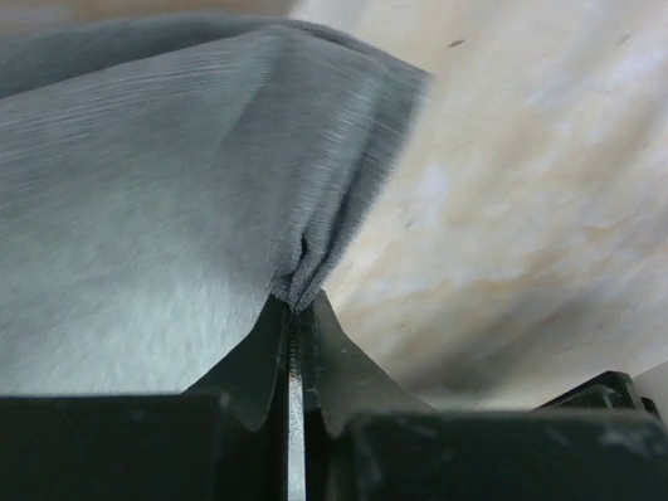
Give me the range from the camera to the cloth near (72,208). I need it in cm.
~13.0cm
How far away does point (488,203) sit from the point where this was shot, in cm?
~18.6cm
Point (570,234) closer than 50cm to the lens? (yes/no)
yes
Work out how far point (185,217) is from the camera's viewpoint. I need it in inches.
~5.7in
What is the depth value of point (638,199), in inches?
~8.6in
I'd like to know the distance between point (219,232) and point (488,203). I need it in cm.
~9.2cm
